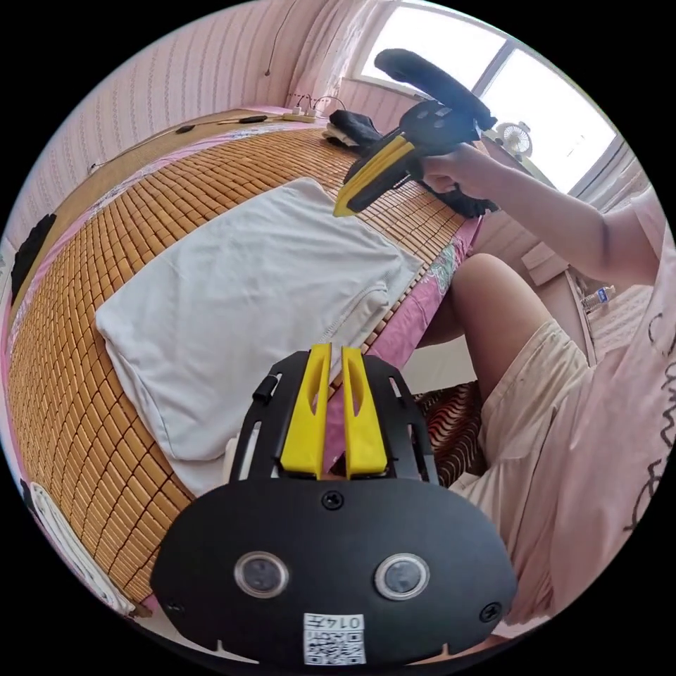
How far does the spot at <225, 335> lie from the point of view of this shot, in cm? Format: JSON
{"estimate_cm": 22.9}
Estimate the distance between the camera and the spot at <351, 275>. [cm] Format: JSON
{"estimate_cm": 30.7}
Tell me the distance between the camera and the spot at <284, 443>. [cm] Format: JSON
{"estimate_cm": 6.6}
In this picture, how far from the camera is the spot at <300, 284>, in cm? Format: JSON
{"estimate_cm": 27.9}
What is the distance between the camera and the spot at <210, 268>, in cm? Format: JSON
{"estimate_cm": 25.1}
